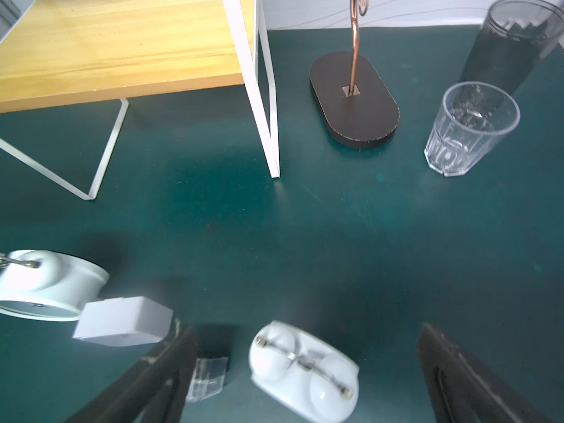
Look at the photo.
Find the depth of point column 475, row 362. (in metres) 0.061 meters.
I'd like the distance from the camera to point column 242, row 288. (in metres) 0.301 meters.
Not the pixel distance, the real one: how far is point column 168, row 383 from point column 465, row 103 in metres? 0.411 meters.
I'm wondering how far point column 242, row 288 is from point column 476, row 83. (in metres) 0.391 meters.
